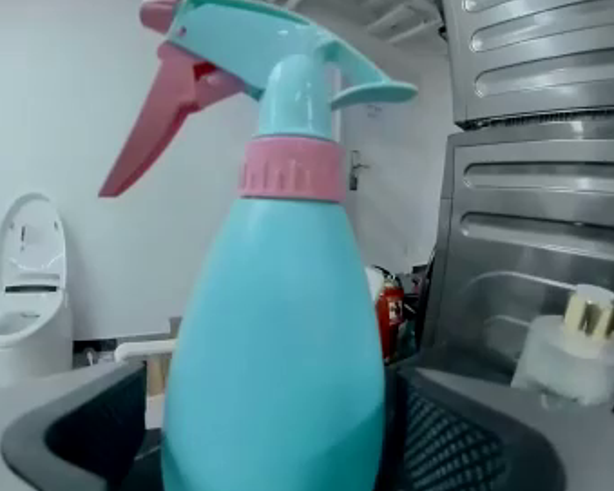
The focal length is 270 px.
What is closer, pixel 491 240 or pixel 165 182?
pixel 491 240

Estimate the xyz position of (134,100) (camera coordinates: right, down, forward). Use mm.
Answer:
(-992, -865, 1291)

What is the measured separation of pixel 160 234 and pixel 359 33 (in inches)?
93.32

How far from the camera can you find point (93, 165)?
122.9cm

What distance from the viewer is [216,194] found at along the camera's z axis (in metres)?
1.67

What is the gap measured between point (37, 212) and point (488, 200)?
74.32 inches

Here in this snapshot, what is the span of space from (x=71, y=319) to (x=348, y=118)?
2.42m

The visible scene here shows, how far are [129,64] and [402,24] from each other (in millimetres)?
2268

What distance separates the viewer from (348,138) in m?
2.17

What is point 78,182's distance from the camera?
1198 mm

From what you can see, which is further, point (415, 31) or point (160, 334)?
point (415, 31)

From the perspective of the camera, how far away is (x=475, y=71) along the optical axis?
44.9cm

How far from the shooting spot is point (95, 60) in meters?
1.11

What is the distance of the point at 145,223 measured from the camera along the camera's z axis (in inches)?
57.26

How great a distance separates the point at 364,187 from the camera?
2.35 m

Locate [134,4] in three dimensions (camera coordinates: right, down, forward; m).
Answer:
(-1.020, -1.531, 1.147)

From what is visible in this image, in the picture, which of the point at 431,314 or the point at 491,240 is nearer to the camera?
the point at 491,240
